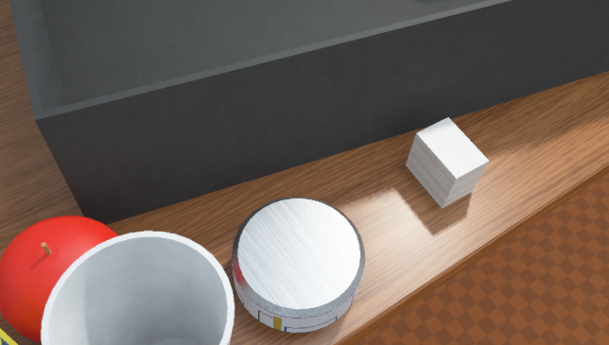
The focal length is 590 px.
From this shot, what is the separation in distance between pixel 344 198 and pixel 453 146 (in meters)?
0.087

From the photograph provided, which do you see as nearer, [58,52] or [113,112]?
[113,112]

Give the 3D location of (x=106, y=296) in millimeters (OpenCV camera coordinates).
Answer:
(-101, 63, 305)

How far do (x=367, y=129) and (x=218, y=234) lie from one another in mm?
136

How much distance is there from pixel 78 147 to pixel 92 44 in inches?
7.70

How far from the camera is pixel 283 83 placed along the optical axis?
14.50 inches

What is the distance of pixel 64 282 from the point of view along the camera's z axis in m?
0.271

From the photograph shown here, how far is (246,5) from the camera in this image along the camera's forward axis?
0.546 metres

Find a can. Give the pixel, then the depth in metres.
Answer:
[297, 264], 0.369 metres

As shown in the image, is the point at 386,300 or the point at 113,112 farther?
the point at 386,300

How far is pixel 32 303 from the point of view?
319 mm

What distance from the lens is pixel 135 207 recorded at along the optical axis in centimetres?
41.3

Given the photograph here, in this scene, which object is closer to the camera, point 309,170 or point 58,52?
point 309,170

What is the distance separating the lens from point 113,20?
0.525 metres

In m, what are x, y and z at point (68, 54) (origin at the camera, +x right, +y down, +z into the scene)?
(-0.197, -0.099, 0.500)

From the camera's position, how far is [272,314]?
0.356 metres

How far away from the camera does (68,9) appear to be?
530 millimetres

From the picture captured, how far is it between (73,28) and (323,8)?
22.2cm

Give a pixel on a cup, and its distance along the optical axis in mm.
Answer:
(140,321), 342 mm

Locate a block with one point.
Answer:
(445, 162)
